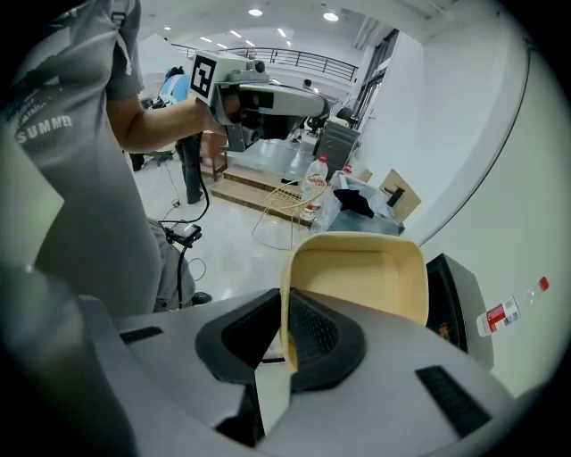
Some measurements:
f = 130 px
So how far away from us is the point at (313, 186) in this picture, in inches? 54.1 inches
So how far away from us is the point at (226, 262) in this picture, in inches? 45.6 inches
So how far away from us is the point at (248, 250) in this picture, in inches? 51.1 inches
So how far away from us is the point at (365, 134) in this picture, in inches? 78.3 inches
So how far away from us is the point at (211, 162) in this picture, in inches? 68.1 inches
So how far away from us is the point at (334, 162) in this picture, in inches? 74.8 inches
